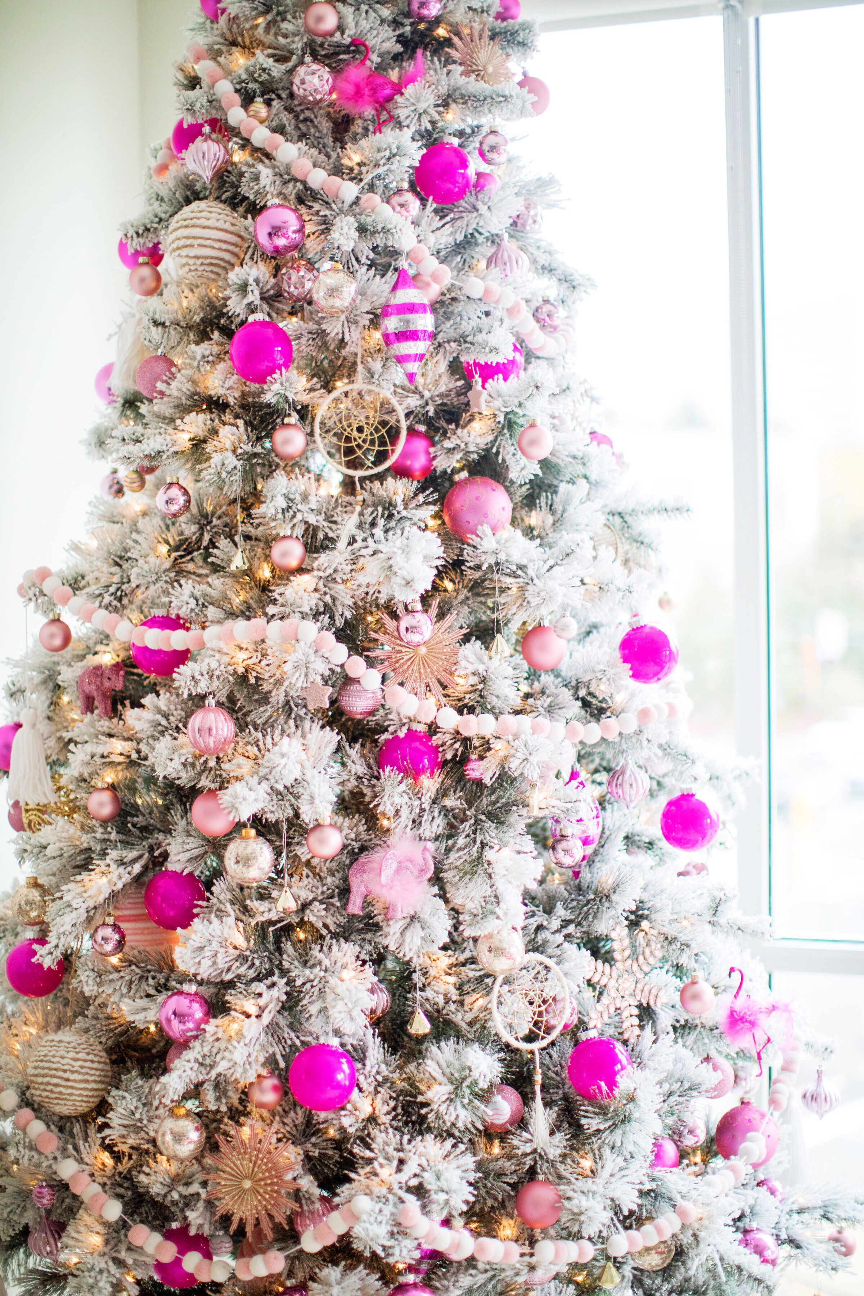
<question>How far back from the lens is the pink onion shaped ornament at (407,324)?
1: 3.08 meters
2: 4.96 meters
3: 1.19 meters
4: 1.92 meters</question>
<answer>3</answer>
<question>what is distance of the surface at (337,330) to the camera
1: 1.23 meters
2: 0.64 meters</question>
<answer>1</answer>
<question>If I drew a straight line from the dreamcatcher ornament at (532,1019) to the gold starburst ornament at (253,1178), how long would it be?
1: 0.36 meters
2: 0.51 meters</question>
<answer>1</answer>
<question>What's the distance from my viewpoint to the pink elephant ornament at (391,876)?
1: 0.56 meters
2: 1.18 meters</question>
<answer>2</answer>
